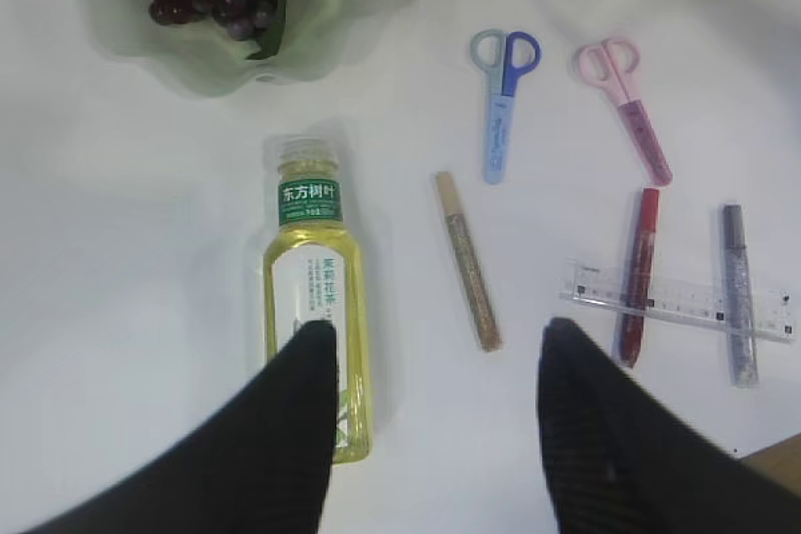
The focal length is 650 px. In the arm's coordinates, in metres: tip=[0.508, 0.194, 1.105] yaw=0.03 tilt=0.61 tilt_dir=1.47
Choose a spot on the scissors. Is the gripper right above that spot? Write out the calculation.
Scissors: pixel (502, 74)
Where the gripper would land: (388, 351)
Gap right in the picture ≈ 0.082 m
Gap up in the picture ≈ 0.206 m
Picture right, in the arm's axes = (cos(yaw), sin(yaw)) = (cos(0.03), sin(0.03)) = (1.000, 0.030)
Picture up, in the arm's axes = (-sin(yaw), cos(yaw)) = (-0.030, 1.000)
Move = gap right · picture right + gap up · picture up = 0.082 · (1.000, 0.030) + 0.206 · (-0.030, 1.000) = (0.076, 0.208) m
Target = tip + move = (0.508, 0.194) + (0.076, 0.208) = (0.584, 0.402) m
Length of the move = √(0.076² + 0.208²) = 0.221 m
Lined up (within 0.02 m)? 0.221 ≥ 0.02, so no
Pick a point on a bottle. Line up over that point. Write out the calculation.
Bottle: pixel (313, 259)
Where the gripper would land: (388, 351)
Gap right in the picture ≈ -0.048 m
Gap up in the picture ≈ 0.053 m
Picture right, in the arm's axes = (cos(yaw), sin(yaw)) = (cos(0.03), sin(0.03)) = (1.000, 0.030)
Picture up, in the arm's axes = (-sin(yaw), cos(yaw)) = (-0.030, 1.000)
Move = gap right · picture right + gap up · picture up = -0.048 · (1.000, 0.030) + 0.053 · (-0.030, 1.000) = (-0.050, 0.052) m
Target = tip + move = (0.508, 0.194) + (-0.050, 0.052) = (0.458, 0.246) m
Length of the move = √((-0.050)² + 0.052²) = 0.072 m
Already lined up (within 0.02 m)? 0.072 ≥ 0.02, so no
